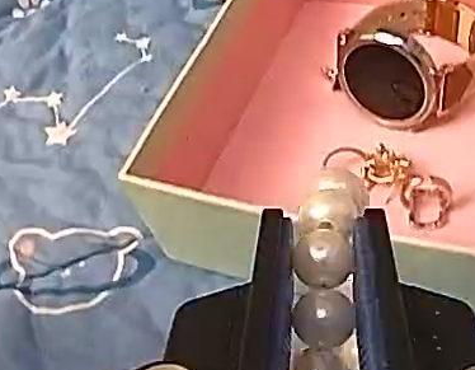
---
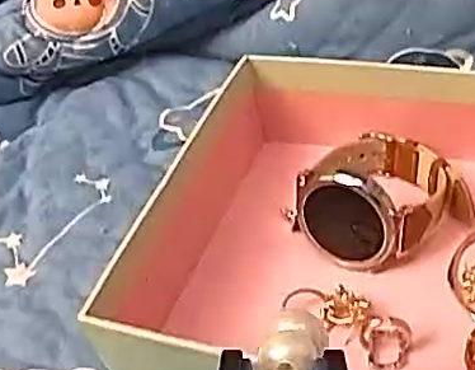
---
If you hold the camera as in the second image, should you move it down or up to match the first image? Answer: Down
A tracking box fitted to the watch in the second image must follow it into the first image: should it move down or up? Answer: Up
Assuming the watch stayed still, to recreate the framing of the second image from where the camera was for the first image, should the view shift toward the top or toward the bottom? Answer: Toward the top
